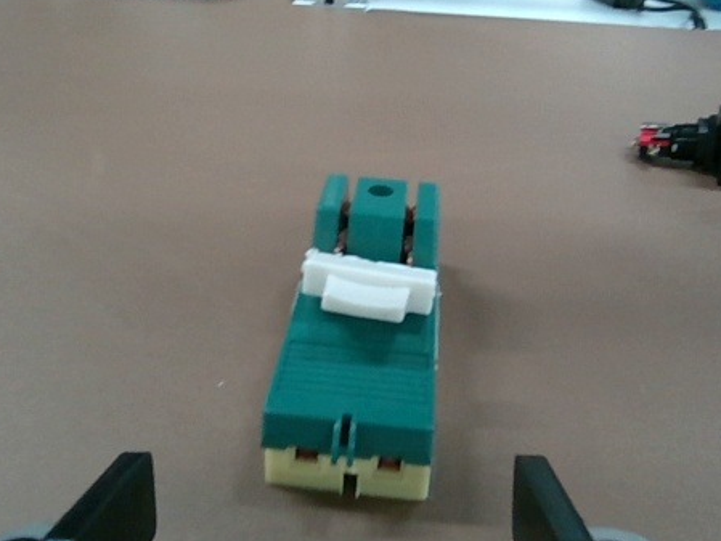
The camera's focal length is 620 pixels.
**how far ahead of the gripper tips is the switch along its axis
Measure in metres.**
0.008

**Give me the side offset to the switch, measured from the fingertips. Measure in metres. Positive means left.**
-0.005

